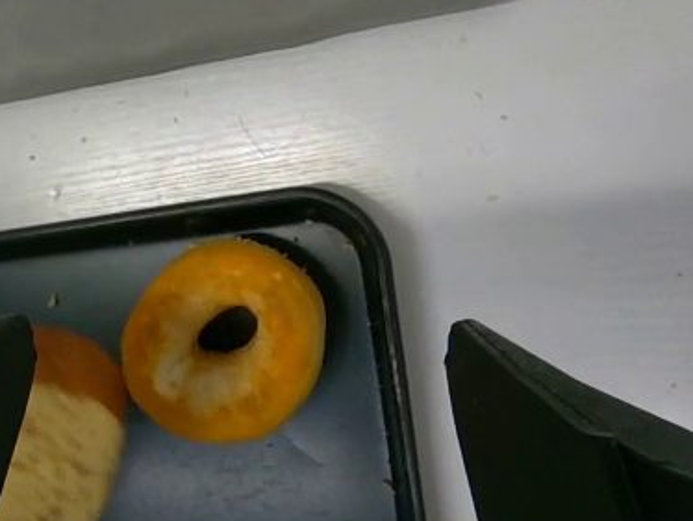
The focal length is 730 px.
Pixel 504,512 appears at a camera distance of 118 mm.
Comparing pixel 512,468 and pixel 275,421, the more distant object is pixel 275,421.
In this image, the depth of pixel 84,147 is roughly 342 mm.
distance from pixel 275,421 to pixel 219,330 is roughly 50 mm
